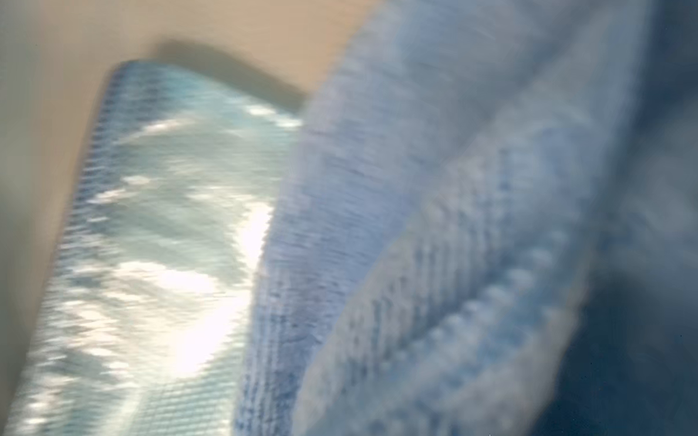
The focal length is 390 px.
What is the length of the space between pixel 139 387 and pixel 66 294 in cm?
4.0

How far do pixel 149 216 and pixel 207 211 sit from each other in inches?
0.85

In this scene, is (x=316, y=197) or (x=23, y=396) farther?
(x=23, y=396)

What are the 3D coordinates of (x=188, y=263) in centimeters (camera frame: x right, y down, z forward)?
(-5.0, 1.3, 11.7)

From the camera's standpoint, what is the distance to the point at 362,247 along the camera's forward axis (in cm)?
10.2

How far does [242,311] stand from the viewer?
11.2cm

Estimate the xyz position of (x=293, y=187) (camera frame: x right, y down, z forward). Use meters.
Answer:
(-0.016, -0.008, 0.108)

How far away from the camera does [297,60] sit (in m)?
0.111

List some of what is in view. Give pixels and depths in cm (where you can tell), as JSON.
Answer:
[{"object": "bunched blue cloth", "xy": [505, 253]}, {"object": "bag", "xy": [147, 282], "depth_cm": 12.0}]

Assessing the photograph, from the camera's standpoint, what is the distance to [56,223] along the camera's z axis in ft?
0.446

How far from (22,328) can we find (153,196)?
80mm

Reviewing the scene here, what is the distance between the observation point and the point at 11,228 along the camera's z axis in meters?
0.144

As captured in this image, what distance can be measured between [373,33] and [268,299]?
71 millimetres

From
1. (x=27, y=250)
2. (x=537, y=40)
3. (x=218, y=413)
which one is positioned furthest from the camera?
(x=27, y=250)

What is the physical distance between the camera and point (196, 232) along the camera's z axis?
11.6 centimetres

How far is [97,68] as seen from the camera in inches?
5.18

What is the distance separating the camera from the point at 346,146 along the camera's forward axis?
0.105 meters
